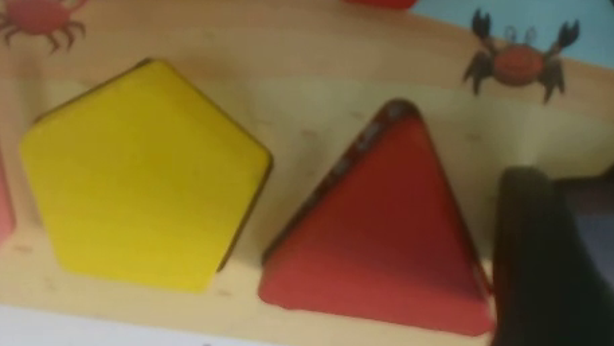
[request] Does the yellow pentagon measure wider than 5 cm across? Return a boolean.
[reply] false
